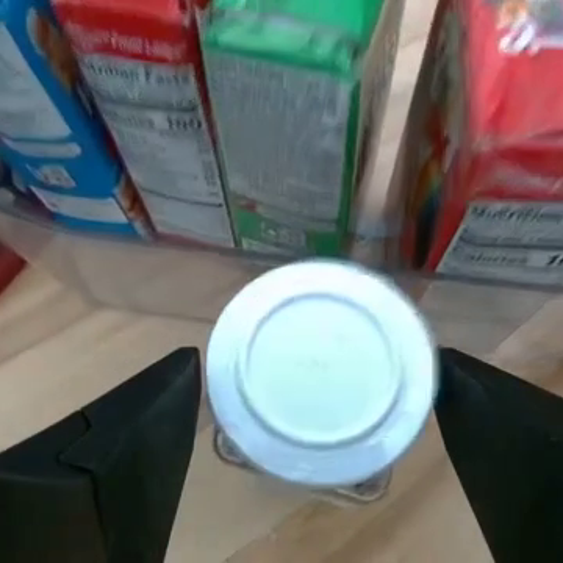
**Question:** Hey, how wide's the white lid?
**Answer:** Around 0.044 metres, I'd say.

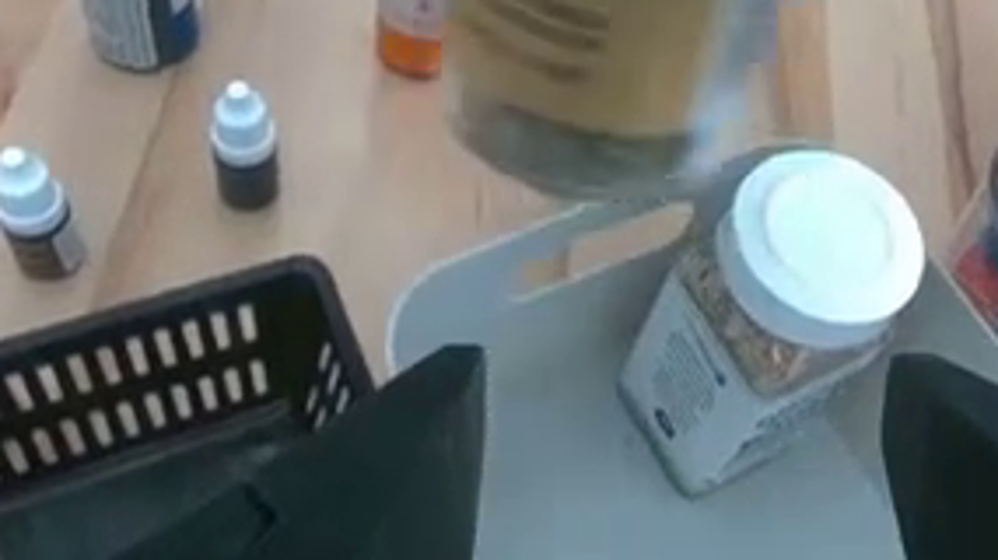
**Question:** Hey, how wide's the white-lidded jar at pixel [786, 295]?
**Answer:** Around 0.049 metres, I'd say.

